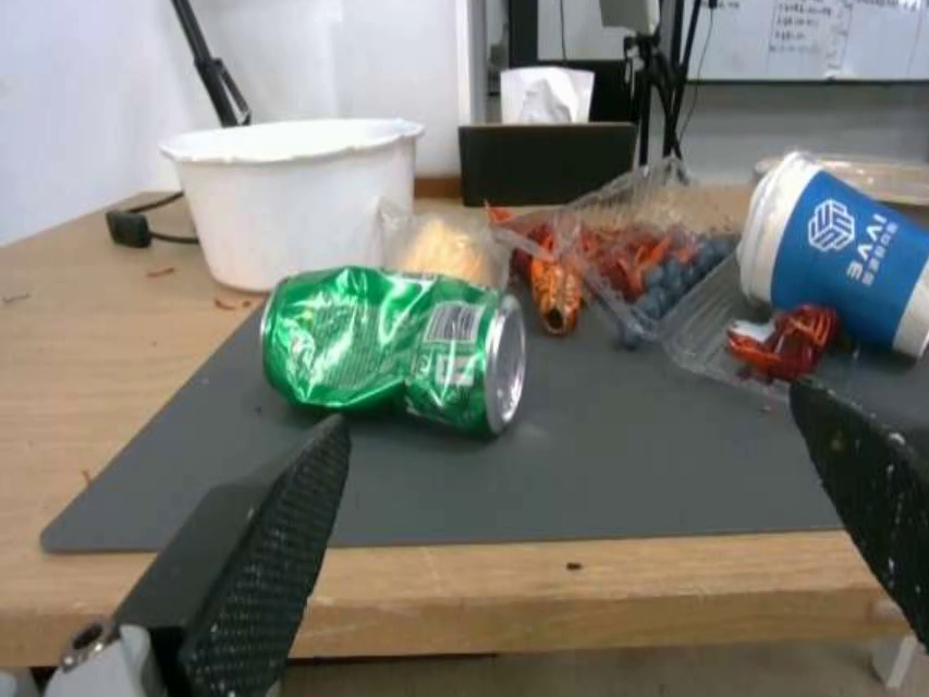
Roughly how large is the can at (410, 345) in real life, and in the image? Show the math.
True size ≈ 14.6 cm
Edges: (261, 321), (526, 365)
Size in the image = sqrt((526 - 261)^2 + (365 - 321)^2) = 269 px
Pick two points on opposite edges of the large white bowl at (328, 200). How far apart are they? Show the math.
True size ≈ 18.1 cm
Edges: (193, 215), (411, 191)
Size in the image = sqrt((411 - 193)^2 + (215 - 191)^2) = 219 px
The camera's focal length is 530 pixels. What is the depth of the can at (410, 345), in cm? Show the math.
Depth = focal length * true size / size in the image = 530 * 14.6 / 269 = 28.8 cm
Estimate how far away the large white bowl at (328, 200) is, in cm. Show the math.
Depth = focal length * true size / size in the image = 530 * 18.1 / 219 = 43.8 cm
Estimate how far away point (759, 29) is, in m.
2.324
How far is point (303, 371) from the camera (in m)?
0.284
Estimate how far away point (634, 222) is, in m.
0.456
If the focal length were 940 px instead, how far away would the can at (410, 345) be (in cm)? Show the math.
Depth = focal length * true size / size in the image = 940 * 14.6 / 269 = 51.0 cm
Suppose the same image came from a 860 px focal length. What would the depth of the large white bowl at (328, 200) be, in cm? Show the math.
Depth = focal length * true size / size in the image = 860 * 18.1 / 219 = 71.1 cm
